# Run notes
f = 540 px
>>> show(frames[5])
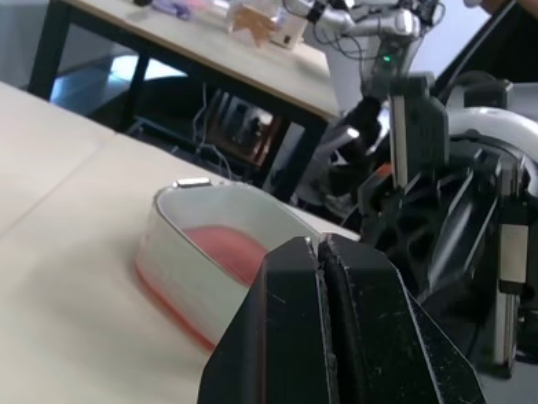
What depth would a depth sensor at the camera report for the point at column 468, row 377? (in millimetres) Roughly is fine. Around 64 millimetres.
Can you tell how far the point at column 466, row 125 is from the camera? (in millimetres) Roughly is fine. 174 millimetres.
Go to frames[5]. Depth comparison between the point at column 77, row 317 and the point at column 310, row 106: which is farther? It would be the point at column 310, row 106.
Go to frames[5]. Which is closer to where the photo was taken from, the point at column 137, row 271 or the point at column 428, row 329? Should be the point at column 428, row 329.
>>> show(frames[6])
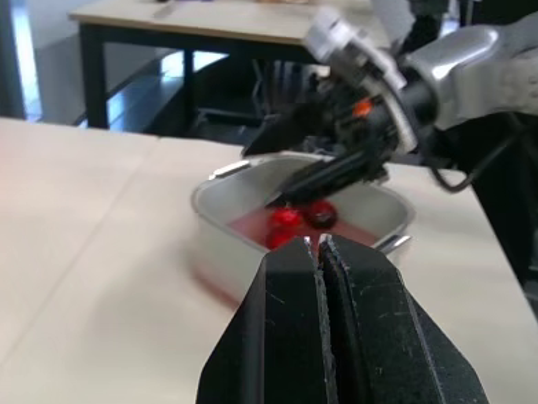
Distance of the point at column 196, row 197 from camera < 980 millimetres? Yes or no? yes
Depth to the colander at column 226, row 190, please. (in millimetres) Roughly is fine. Close to 431 millimetres.
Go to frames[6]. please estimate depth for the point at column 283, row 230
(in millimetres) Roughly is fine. 418 millimetres or so.
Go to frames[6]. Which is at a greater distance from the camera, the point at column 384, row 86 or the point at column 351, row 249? The point at column 384, row 86 lies farther out.
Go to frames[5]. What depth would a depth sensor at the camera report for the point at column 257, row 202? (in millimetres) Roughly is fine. 521 millimetres.
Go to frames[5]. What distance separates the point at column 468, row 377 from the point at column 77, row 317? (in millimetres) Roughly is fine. 365 millimetres
